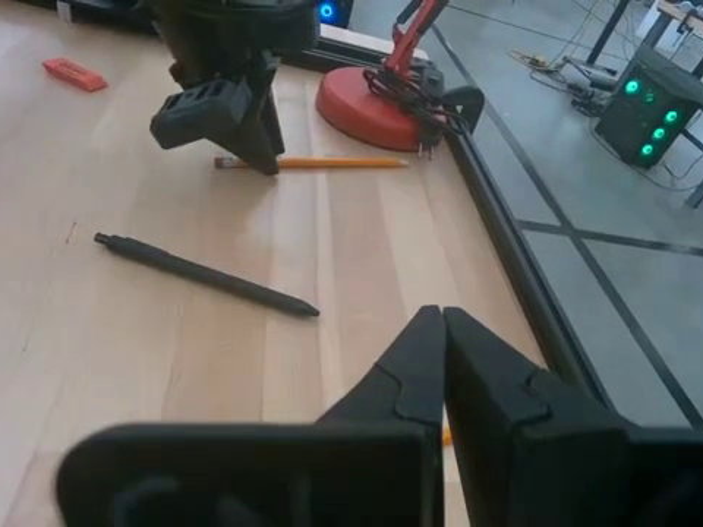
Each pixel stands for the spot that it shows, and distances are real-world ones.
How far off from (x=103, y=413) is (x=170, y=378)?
0.033 metres

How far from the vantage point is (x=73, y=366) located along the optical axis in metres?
0.249

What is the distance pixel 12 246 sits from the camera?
294 mm

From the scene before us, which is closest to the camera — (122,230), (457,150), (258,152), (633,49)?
(122,230)

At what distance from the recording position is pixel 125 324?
0.273m

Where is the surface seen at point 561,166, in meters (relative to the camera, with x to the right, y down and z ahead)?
(1.241, -0.575, 2.682)

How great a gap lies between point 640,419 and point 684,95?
233.5cm

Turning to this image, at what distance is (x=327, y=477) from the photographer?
0.115 feet

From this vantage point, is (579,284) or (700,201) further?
(700,201)

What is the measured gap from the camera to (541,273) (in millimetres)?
372

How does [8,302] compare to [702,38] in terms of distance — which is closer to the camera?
[8,302]

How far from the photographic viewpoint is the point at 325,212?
389 millimetres

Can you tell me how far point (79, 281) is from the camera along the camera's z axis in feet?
0.938

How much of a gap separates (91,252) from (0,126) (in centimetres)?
15.1

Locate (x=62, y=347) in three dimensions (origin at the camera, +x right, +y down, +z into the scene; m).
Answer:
(-0.147, 0.043, 0.255)

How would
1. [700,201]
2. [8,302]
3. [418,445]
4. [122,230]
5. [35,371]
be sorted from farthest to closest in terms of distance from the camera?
[700,201]
[122,230]
[8,302]
[35,371]
[418,445]

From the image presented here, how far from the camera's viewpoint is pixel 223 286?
0.305 m

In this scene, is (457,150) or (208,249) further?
(457,150)

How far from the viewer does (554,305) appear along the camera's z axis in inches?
13.66

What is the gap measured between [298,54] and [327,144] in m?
0.181

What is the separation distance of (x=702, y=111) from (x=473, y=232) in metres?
3.499

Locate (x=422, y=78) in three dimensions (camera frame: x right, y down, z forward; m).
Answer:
(0.082, -0.212, 0.536)

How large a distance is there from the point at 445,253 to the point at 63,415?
0.274 m
